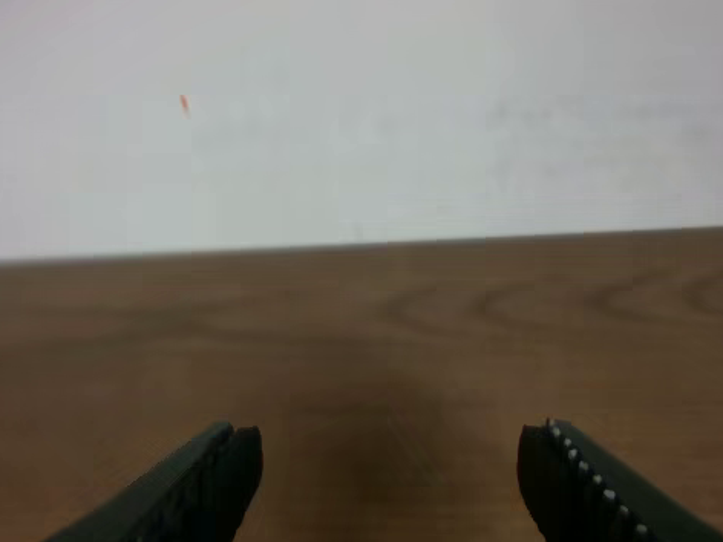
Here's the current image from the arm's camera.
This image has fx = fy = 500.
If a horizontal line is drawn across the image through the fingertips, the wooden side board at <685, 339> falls above it.
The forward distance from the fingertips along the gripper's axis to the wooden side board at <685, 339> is 30.4 centimetres.
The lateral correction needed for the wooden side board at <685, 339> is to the right.
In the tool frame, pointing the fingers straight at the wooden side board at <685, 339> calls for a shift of 26.4 centimetres right and 17.7 centimetres down.
